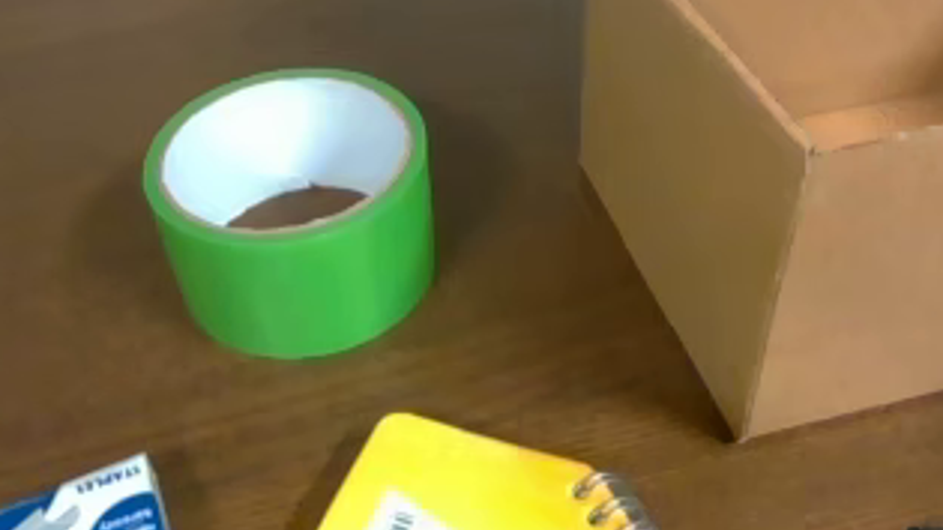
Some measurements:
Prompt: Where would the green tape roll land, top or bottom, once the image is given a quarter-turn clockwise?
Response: top

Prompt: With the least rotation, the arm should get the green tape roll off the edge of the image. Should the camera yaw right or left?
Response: right

